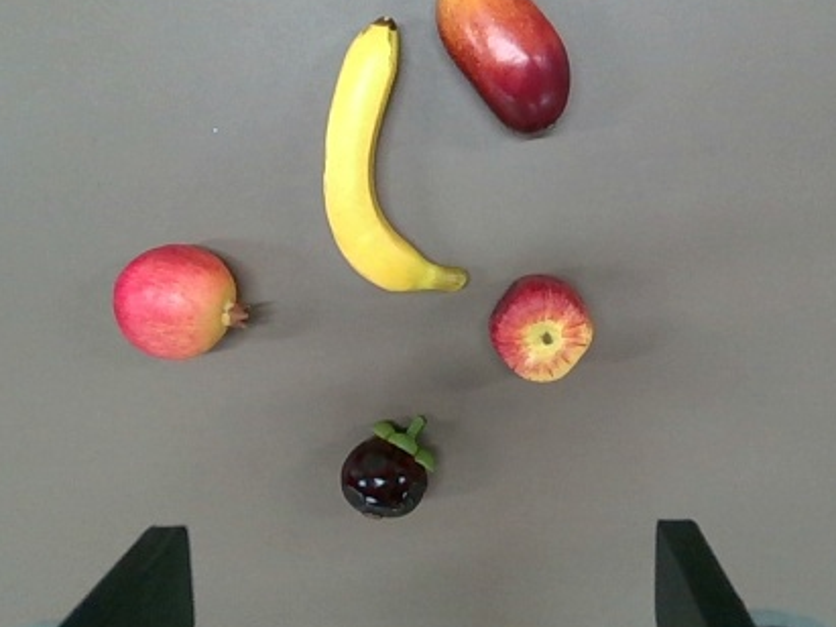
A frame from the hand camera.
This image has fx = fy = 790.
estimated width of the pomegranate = 7.7 centimeters.
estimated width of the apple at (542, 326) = 6.5 centimeters.
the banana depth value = 53.6 centimeters.
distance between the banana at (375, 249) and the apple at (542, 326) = 12.4 centimeters.
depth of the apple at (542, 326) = 51.5 centimeters.
